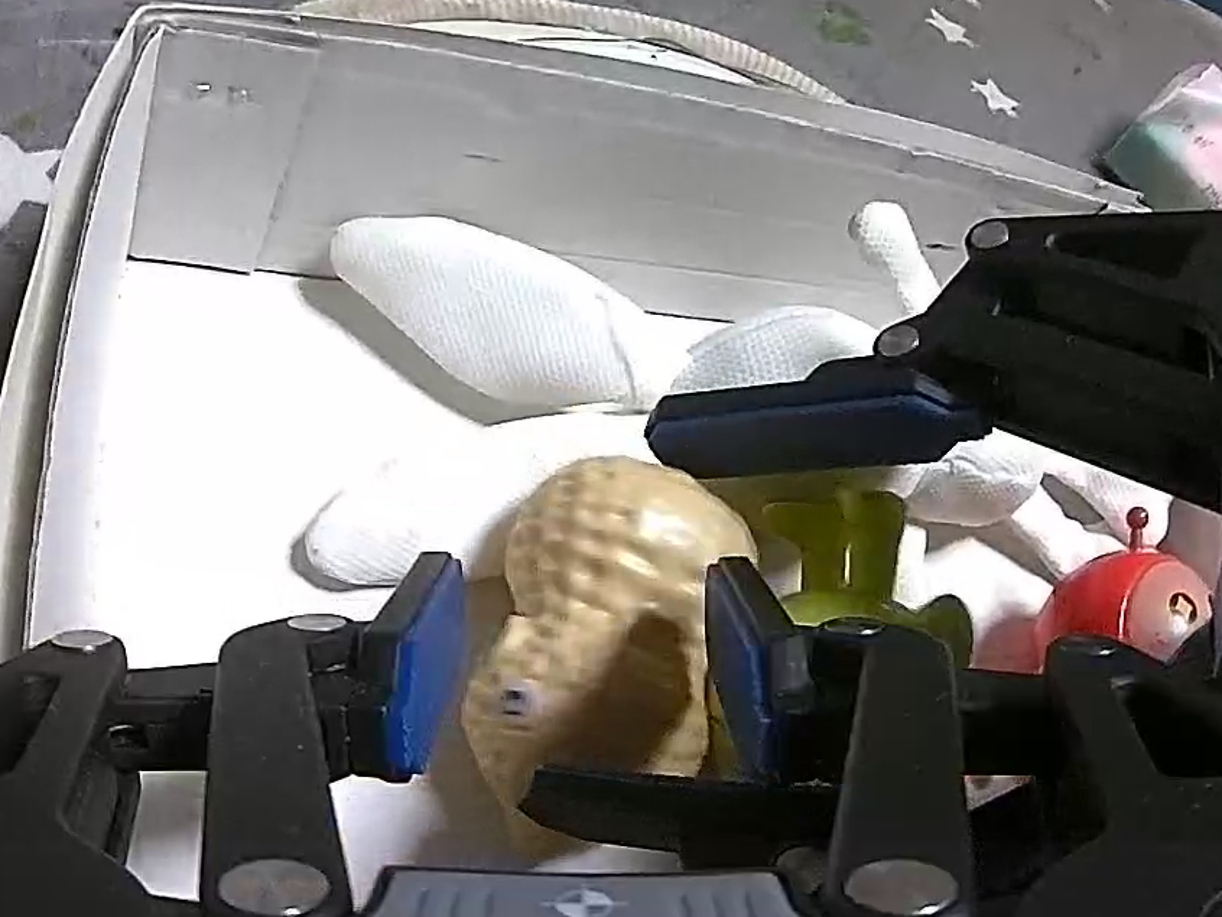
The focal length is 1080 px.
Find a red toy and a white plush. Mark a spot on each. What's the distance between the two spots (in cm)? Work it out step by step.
Red toy: at (1146, 600), depth ≈ 21.3 cm
White plush: at (520, 325), depth ≈ 22.3 cm
Offset across the image ≈ 15.2 cm
Depth offset = 22.3 − 21.3 = 1.0 cm
Distance = √(offset across the image² + depth offset²) = √(15.2² + 1.0²) = 15.2 cm
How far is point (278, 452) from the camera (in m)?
0.213
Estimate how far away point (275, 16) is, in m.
0.192
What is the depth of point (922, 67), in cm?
43.3
